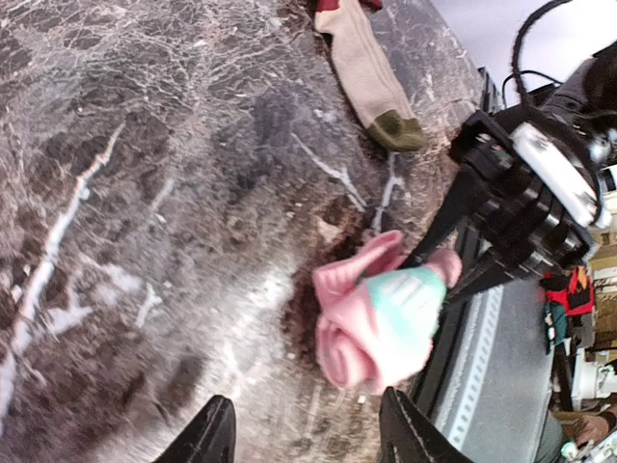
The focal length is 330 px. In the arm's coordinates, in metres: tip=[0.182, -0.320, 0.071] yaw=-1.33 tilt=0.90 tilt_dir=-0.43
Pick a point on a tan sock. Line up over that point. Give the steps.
Tan sock: pixel (364, 68)
Spot straight below the gripper: (221, 375)
Offset right in the image ~ 0.107 m
Offset up in the image ~ 0.219 m
Image right, in the arm's axes = (cos(yaw), sin(yaw)) = (cos(-1.33), sin(-1.33)) = (0.238, -0.971)
Image up, in the arm's axes = (-sin(yaw), cos(yaw)) = (0.971, 0.238)
Move = offset right * image right + offset up * image up = 0.107 * (0.238, -0.971) + 0.219 * (0.971, 0.238) = (0.238, -0.052) m
New position = tip + move = (0.182, -0.320) + (0.238, -0.052) = (0.420, -0.372) m
Length of the move = sqrt(0.238**2 + (-0.052)**2) = 0.244 m
Lined up already (within 0.02 m)? 0.244 >= 0.02, so no
